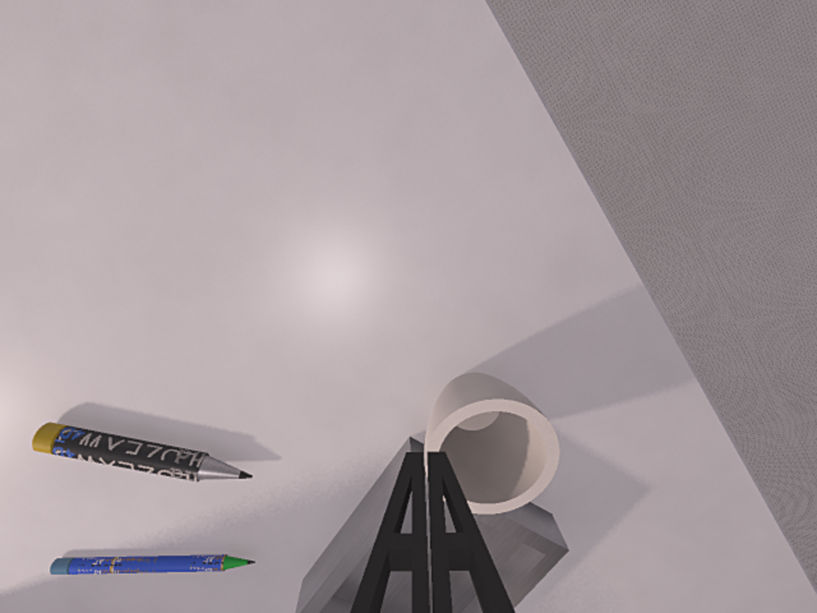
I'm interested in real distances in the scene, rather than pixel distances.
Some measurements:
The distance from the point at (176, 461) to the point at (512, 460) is 14.3 centimeters.
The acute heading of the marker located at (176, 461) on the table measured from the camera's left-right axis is 15°.
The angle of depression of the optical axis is 73°.
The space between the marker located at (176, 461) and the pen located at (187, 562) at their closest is 4.9 centimeters.
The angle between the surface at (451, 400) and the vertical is 9°.
